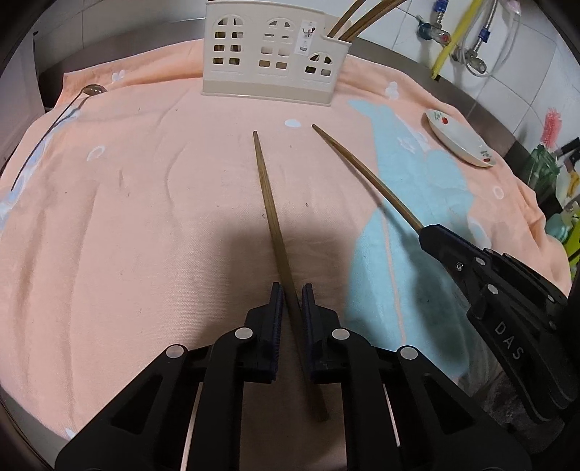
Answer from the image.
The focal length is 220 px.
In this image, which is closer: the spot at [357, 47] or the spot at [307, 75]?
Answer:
the spot at [307, 75]
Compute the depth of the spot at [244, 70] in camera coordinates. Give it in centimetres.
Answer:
approximately 22.9 centimeters
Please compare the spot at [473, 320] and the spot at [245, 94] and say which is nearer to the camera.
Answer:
the spot at [473, 320]
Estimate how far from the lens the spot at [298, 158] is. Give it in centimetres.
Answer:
approximately 19.9 centimeters
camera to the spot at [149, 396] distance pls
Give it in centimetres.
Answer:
approximately 4.4 centimeters
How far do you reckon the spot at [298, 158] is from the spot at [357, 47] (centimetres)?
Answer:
approximately 32.0 centimeters
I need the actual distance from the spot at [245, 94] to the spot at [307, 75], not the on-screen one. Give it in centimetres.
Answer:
approximately 8.9 centimeters
